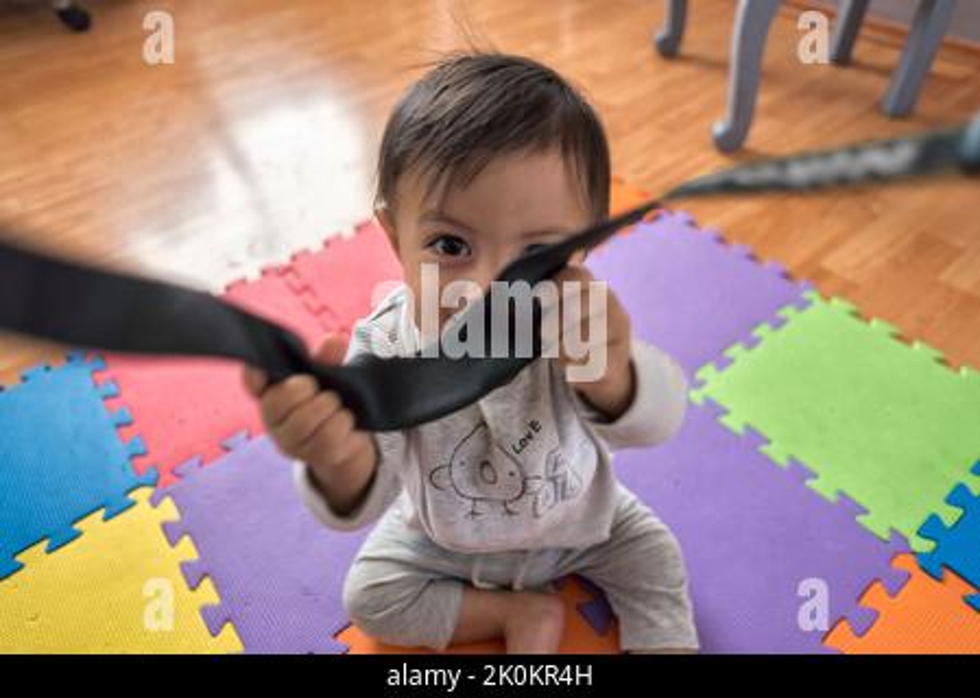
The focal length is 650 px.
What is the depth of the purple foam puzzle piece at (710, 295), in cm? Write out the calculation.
Opposite edges: (655, 217), (743, 341)
True size ≈ 26.4 cm
Apparent size = √((743 - 655)² + (341 - 217)²) = 152 px
Distance = focal length × true size / apparent size = 650 × 26.4 / 152 = 112.9 cm
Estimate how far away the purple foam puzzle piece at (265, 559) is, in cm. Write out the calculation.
Opposite edges: (264, 438), (264, 654)
True size ≈ 27.4 cm
Apparent size = 654 - 438 = 216 px
Distance = focal length × true size / apparent size = 650 × 27.4 / 216 = 82.5 cm
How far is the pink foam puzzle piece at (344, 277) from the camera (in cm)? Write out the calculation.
Opposite edges: (297, 298), (391, 250)
True size ≈ 19.0 cm
Apparent size = √((391 - 297)² + (298 - 250)²) = 106 px
Distance = focal length × true size / apparent size = 650 × 19.0 / 106 = 116.5 cm
